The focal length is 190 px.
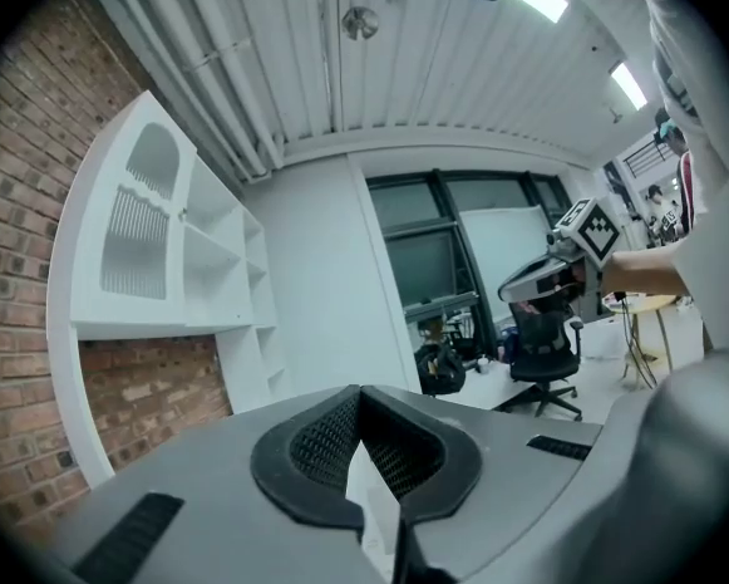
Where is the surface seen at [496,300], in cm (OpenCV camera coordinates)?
(145.1, 9.5, 187.9)

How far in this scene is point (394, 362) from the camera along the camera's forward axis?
140.1 centimetres

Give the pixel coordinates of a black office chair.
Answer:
[540, 349]

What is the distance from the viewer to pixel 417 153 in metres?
1.705

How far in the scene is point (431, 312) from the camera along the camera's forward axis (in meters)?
1.748

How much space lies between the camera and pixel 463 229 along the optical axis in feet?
6.142

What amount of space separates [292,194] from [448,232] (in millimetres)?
1644

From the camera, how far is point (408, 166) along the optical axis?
187.8 centimetres

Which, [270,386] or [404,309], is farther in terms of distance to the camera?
[404,309]

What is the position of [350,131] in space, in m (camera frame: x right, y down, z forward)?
(-0.121, -1.573, 1.537)

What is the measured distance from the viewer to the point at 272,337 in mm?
1052

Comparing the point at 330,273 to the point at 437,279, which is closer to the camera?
the point at 330,273

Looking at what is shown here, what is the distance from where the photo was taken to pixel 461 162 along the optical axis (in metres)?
1.925

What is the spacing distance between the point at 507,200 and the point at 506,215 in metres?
0.368

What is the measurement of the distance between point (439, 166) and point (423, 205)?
540mm

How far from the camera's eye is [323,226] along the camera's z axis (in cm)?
152.0

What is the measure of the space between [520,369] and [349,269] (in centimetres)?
154.6

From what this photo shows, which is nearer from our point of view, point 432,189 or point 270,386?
point 270,386
